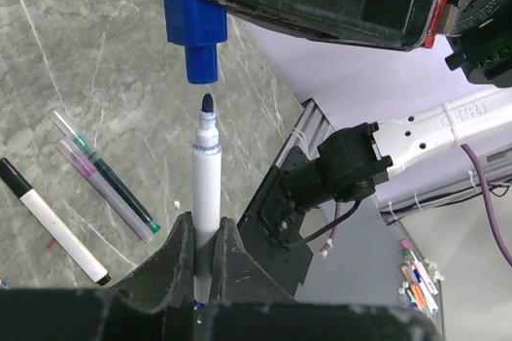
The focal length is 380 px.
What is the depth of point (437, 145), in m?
0.430
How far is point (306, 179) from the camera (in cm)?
52.4
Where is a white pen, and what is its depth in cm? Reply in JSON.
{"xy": [205, 151], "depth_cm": 11.0}
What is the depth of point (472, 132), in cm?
41.8
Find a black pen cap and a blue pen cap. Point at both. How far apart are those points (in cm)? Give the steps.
Black pen cap: pixel (2, 167), depth ≈ 27.9 cm
Blue pen cap: pixel (196, 27), depth ≈ 9.4 cm
Offset across the image ≈ 16.1 cm
Depth offset = 27.9 − 9.4 = 18.5 cm
Total distance = √(offset across the image² + depth offset²) = √(16.1² + 18.5²) = 24.5 cm
